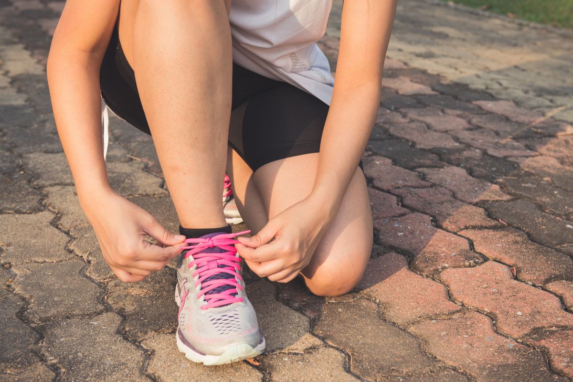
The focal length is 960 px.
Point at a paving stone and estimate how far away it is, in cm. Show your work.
Pixel: (426, 243)
Opposite edges: (374, 223), (478, 263)
Size in the image = √((478 - 374)² + (263 - 223)²) = 111 px
True size ≈ 17.7 cm
Distance = focal length × true size / size in the image = 960 × 17.7 / 111 = 153.1 cm
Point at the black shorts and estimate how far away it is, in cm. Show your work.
Pixel: (251, 113)
Opposite edges: (100, 77), (361, 166)
Size in the image = √((361 - 100)² + (166 - 77)²) = 276 px
True size ≈ 41.2 cm
Distance = focal length × true size / size in the image = 960 × 41.2 / 276 = 143.3 cm
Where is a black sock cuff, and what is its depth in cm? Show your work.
Pixel: (203, 231)
Opposite edges: (179, 232), (232, 229)
Size in the image = √((232 - 179)² + (232 - 229)²) = 53 px
True size ≈ 6.9 cm
Distance = focal length × true size / size in the image = 960 × 6.9 / 53 = 125.0 cm
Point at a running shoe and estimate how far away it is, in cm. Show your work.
Pixel: (214, 303)
Opposite edges: (204, 235), (223, 362)
Size in the image = √((223 - 204)² + (362 - 235)²) = 128 px
True size ≈ 16.4 cm
Distance = focal length × true size / size in the image = 960 × 16.4 / 128 = 123.0 cm
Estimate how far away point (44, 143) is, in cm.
194.0
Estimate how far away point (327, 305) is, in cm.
134.5
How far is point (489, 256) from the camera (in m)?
1.484
